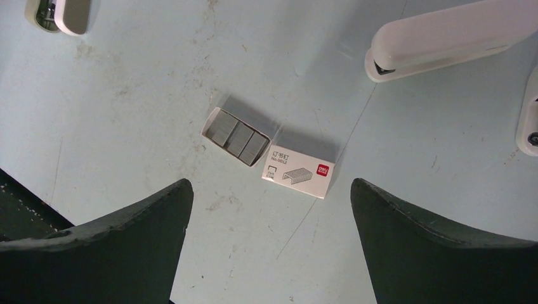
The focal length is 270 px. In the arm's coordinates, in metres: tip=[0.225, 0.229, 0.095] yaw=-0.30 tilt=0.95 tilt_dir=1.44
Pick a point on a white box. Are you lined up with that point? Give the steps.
White box: pixel (295, 170)
Spot straight below the gripper: (291, 178)
Error right in the picture ~ 0.003 m
Error up in the picture ~ 0.006 m
Picture right, in the arm's axes = (cos(yaw), sin(yaw)) = (cos(-0.30), sin(-0.30)) = (0.955, -0.296)
Picture up, in the arm's axes = (-sin(yaw), cos(yaw)) = (0.296, 0.955)
Move = error right * picture right + error up * picture up = 0.003 * (0.955, -0.296) + 0.006 * (0.296, 0.955) = (0.005, 0.005) m
Goal = tip + move = (0.225, 0.229) + (0.005, 0.005) = (0.230, 0.234) m
Length of the move = sqrt(0.005**2 + 0.005**2) = 0.007 m
Lined up (within 0.02 m)? 0.007 < 0.02, so yes
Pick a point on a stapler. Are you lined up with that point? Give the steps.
Stapler: pixel (54, 15)
Spot straight below the gripper: (291, 178)
Error right in the picture ~ -0.221 m
Error up in the picture ~ 0.153 m
Picture right, in the arm's axes = (cos(yaw), sin(yaw)) = (cos(-0.30), sin(-0.30)) = (0.955, -0.296)
Picture up, in the arm's axes = (-sin(yaw), cos(yaw)) = (0.296, 0.955)
Move = error right * picture right + error up * picture up = -0.221 * (0.955, -0.296) + 0.153 * (0.296, 0.955) = (-0.166, 0.212) m
Goal = tip + move = (0.225, 0.229) + (-0.166, 0.212) = (0.059, 0.441) m
Length of the move = sqrt((-0.166)**2 + 0.212**2) = 0.269 m
Lined up (within 0.02 m)? 0.269 >= 0.02, so no
